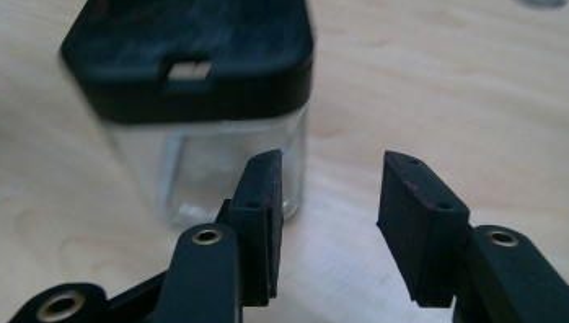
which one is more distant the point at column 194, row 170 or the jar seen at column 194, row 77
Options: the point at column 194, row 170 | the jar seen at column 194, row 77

the point at column 194, row 170

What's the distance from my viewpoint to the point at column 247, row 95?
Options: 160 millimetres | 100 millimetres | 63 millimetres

100 millimetres

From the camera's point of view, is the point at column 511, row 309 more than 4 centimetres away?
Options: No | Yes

Yes

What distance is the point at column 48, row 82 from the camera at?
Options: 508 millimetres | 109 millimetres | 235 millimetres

235 millimetres

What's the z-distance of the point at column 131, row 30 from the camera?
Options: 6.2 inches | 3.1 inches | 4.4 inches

4.4 inches

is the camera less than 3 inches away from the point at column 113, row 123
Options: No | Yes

No

